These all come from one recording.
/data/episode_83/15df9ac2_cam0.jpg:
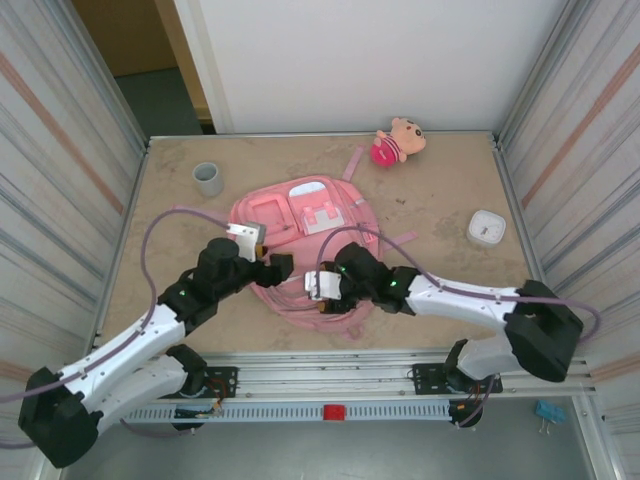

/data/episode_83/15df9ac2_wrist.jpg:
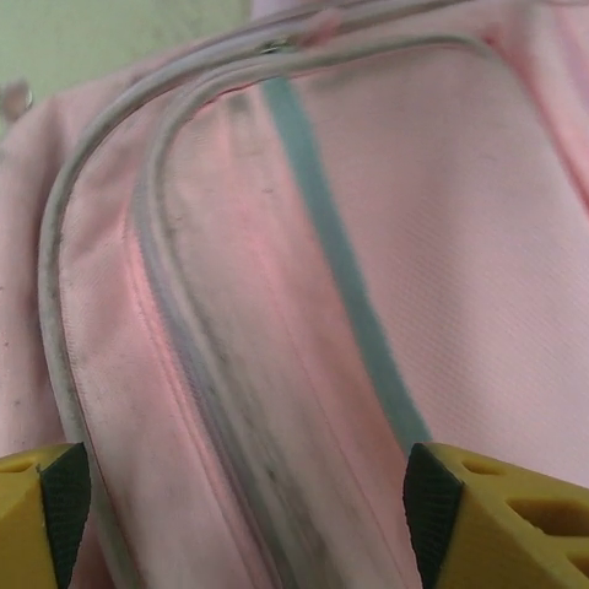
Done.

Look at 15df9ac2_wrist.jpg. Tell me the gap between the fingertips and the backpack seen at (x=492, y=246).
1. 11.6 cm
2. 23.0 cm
1
